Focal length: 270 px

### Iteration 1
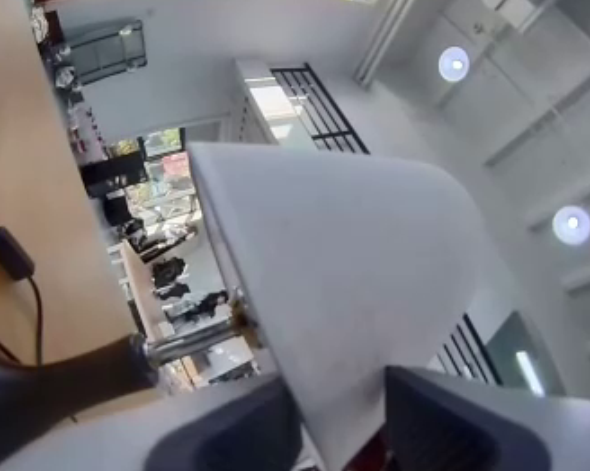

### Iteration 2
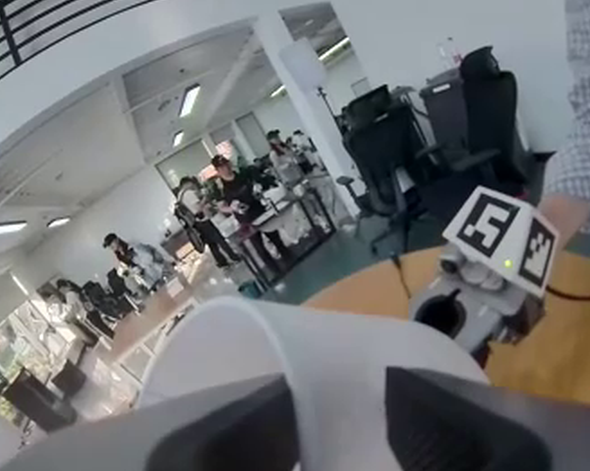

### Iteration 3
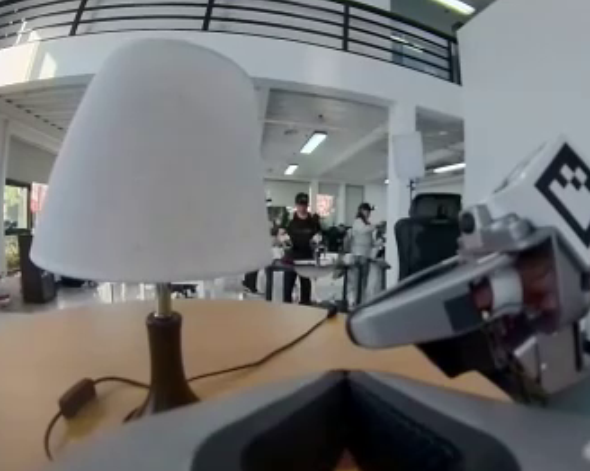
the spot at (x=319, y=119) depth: 3.62 m.
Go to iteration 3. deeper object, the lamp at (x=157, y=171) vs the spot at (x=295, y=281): The spot at (x=295, y=281).
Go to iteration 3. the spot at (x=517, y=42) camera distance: 1.68 m.
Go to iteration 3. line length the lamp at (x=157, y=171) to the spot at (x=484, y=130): 3.06 m.
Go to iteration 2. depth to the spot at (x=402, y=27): 1.94 m.
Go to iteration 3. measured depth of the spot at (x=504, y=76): 1.90 m.
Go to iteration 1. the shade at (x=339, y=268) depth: 0.10 m.
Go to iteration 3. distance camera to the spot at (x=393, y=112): 2.58 m.
